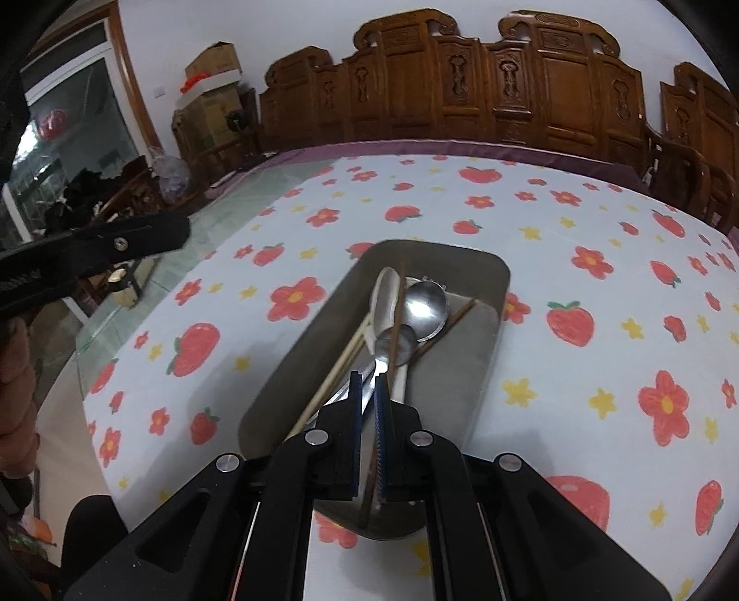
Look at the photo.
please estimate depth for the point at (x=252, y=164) Roughly 145.0cm.
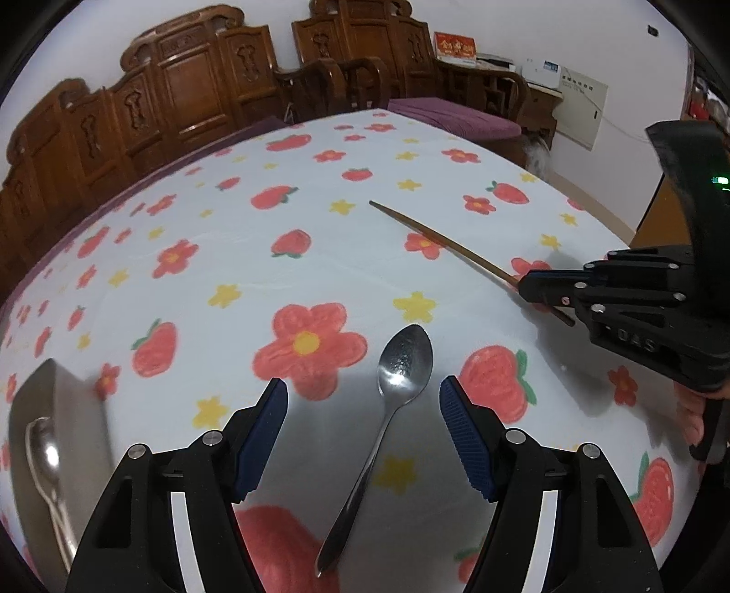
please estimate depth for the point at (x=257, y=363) Roughly 16.3cm.
